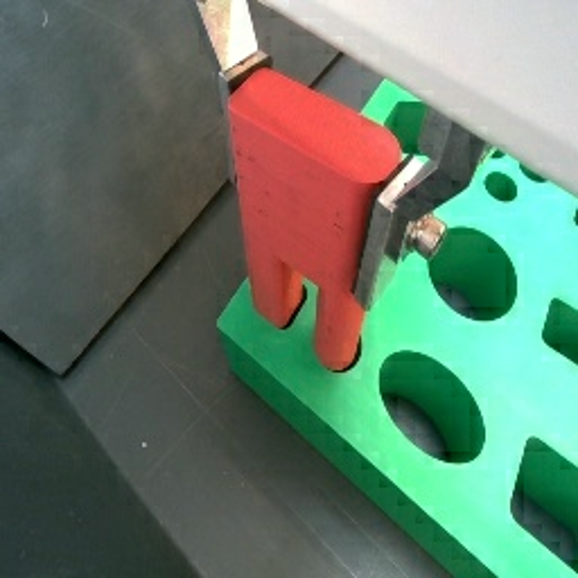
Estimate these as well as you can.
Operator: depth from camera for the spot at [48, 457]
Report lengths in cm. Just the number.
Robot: 18.2
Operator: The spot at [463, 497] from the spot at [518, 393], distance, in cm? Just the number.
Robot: 5.5
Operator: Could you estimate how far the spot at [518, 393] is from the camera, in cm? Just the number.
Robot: 18.7
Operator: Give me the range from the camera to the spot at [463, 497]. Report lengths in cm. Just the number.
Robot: 16.8
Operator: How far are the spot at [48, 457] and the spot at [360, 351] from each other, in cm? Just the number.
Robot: 17.3
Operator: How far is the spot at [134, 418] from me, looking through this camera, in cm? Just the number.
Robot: 24.2
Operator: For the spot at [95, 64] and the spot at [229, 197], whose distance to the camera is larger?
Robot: spot at [229, 197]
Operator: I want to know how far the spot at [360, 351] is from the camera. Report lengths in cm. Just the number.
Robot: 20.5
